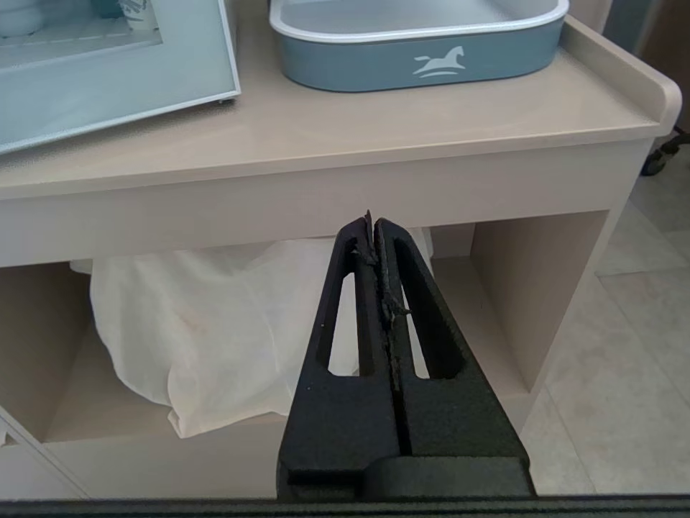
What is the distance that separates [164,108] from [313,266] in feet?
0.887

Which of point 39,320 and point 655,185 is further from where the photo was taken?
point 655,185

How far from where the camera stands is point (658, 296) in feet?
4.602

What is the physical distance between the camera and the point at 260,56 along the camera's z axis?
1.932 feet

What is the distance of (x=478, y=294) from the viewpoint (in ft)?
3.041

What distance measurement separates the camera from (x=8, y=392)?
0.678 metres

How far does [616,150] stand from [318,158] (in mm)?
289

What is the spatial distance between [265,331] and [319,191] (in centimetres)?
31.7

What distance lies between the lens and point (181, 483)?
881mm

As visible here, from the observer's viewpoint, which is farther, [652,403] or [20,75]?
[652,403]

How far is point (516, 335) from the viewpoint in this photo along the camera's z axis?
0.801 meters

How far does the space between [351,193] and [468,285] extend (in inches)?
21.90

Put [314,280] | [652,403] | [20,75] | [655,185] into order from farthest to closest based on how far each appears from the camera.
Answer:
[655,185]
[652,403]
[314,280]
[20,75]

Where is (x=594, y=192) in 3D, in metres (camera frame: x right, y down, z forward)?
(0.261, -0.070, 0.493)

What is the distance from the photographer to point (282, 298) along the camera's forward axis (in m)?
0.669

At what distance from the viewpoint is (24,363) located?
71.6 centimetres

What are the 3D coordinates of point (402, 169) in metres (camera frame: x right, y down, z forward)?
(0.054, -0.084, 0.441)

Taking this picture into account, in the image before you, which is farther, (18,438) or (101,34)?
(18,438)

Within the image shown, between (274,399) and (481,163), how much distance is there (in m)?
0.501

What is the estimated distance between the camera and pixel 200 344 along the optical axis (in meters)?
0.712

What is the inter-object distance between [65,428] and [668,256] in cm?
170.3

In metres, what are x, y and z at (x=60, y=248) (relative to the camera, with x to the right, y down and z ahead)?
(-0.291, -0.011, 0.467)

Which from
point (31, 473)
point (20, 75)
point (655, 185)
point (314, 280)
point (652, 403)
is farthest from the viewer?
point (655, 185)
